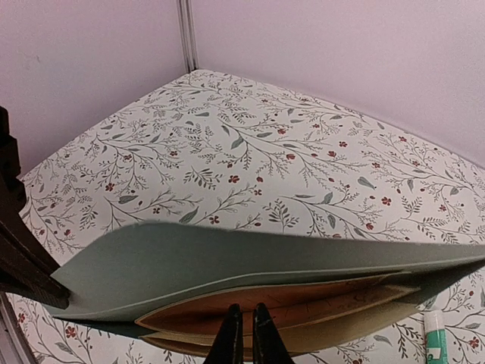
[INFO] side offset from the gripper to the slightly glue stick (mm): right 196
[INFO] jaw tips to the slightly glue stick forward along the gripper's pointing direction (mm): 18
[INFO] Camera frame vertical offset sign from the gripper axis for the slightly glue stick: down
